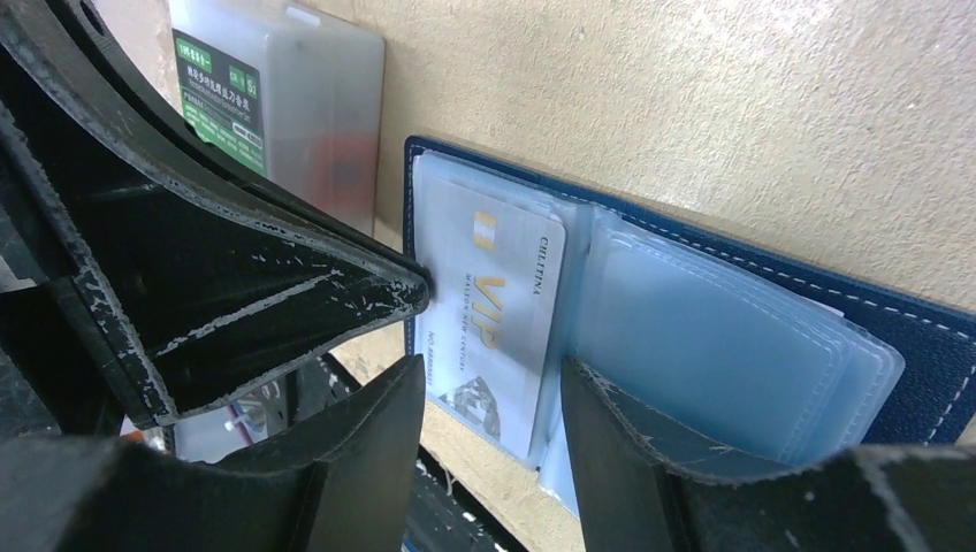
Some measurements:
[request] The green label located at (218, 89), relative to the gripper: left side or right side?
[reply] left
[request] Side offset from my fingertips to the card holder located at (763, 347)? [cm] Leave out the unit. Use signs: + is right.
[reply] 5.6
[request] How far to go forward till I'm level with the green label located at (218, 89)? [cm] Leave out the unit.
[reply] 9.0
